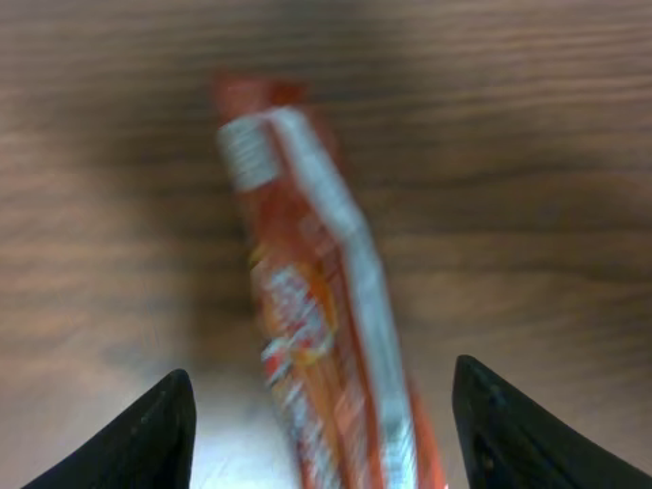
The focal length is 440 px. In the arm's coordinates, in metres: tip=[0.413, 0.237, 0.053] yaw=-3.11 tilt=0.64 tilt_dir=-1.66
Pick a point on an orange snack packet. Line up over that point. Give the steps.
Orange snack packet: pixel (344, 395)
Going straight down, the gripper lands at: (295, 379)
Offset right in the picture ≈ 0.017 m
Offset up in the picture ≈ -0.006 m
Picture right, in the arm's axes = (cos(yaw), sin(yaw)) = (cos(-3.11), sin(-3.11)) = (-1.000, -0.032)
Picture up, in the arm's axes = (-sin(yaw), cos(yaw)) = (0.032, -1.000)
Move = offset right × picture right + offset up × picture up = 0.017 × (-1.000, -0.032) + (-0.006) × (0.032, -1.000) = (-0.017, 0.005) m
Goal = tip + move = (0.413, 0.237) + (-0.017, 0.005) = (0.396, 0.242) m
Distance to move = √((-0.017)² + 0.005²) = 0.018 m
Already lined up (within 0.02 m)? 0.018 < 0.02, so yes
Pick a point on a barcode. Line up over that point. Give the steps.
Barcode: pixel (243, 143)
Going straight down, the gripper lands at: (295, 379)
Offset right in the picture ≈ -0.021 m
Offset up in the picture ≈ 0.085 m
Picture right, in the arm's axes = (cos(yaw), sin(yaw)) = (cos(-3.11), sin(-3.11)) = (-1.000, -0.032)
Picture up, in the arm's axes = (-sin(yaw), cos(yaw)) = (0.032, -1.000)
Move = offset right × picture right + offset up × picture up = -0.021 × (-1.000, -0.032) + 0.085 × (0.032, -1.000) = (0.024, -0.084) m
Goal = tip + move = (0.413, 0.237) + (0.024, -0.084) = (0.437, 0.153) m
Distance to move = √(0.024² + (-0.084)²) = 0.087 m
Already lined up (within 0.02 m)? 0.087 ≥ 0.02, so no
